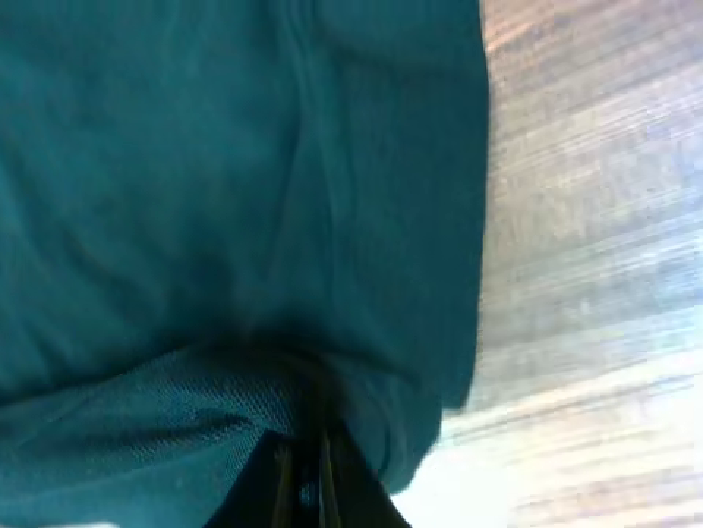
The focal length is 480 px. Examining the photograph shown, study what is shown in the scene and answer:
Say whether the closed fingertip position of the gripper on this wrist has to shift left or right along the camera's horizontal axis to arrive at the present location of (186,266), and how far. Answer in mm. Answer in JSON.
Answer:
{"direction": "left", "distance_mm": 66}

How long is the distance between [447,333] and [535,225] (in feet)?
0.164

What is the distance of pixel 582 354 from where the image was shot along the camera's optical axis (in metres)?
0.176

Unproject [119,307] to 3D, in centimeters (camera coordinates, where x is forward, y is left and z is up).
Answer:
(21.8, 11.1, -2.1)

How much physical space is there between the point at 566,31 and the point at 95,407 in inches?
9.86

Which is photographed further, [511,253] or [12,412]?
[12,412]

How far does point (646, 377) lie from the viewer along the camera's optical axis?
0.173 metres

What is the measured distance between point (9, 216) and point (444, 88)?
0.700ft

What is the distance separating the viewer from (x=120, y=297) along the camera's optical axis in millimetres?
217

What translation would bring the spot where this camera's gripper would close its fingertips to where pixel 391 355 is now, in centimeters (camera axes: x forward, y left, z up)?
(9.0, -2.3, -0.1)

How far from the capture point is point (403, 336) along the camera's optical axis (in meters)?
0.183

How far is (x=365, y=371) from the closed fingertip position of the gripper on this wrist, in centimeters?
9.3

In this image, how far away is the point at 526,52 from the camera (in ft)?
0.542

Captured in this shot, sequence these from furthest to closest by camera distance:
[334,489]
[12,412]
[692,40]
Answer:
[12,412]
[692,40]
[334,489]

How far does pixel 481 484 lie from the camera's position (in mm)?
192

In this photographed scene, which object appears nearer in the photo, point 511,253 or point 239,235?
point 511,253

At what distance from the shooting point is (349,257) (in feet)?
0.599

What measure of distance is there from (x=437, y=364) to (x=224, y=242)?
3.93 inches

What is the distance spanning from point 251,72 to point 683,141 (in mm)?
152

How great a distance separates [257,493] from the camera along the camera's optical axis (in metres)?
0.061

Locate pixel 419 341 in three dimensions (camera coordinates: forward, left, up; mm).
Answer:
(183, -25, -29)

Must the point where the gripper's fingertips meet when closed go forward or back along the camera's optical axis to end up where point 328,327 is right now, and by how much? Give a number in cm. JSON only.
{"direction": "forward", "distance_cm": 9.6}

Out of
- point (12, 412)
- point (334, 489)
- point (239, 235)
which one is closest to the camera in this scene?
point (334, 489)

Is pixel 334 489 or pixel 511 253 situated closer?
pixel 334 489

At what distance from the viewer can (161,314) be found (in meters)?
0.214

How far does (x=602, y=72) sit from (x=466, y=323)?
96 millimetres

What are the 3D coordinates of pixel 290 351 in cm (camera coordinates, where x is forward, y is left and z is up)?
(19.8, 2.6, -3.6)
